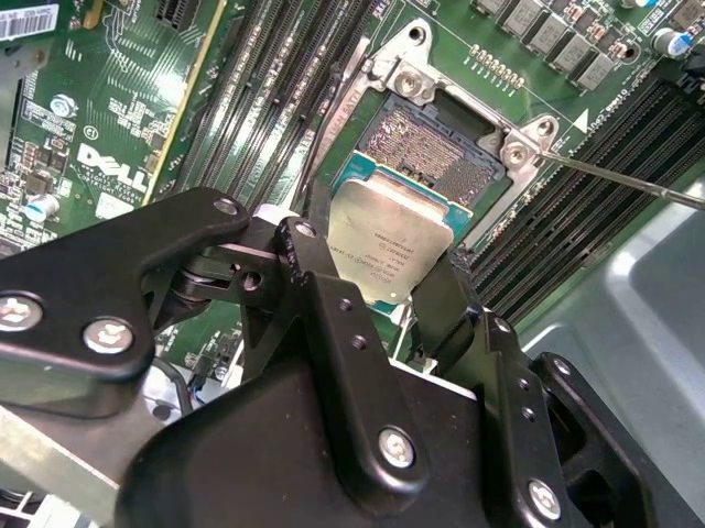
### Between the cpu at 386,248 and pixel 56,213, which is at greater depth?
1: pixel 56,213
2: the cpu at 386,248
1: pixel 56,213

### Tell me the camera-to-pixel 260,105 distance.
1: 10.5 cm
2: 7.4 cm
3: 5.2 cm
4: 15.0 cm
4: 15.0 cm

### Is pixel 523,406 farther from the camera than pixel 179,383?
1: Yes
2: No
2: No

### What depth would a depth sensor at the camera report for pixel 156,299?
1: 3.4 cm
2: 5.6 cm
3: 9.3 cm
3: 9.3 cm

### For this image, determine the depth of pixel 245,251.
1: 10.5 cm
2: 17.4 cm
1: 10.5 cm

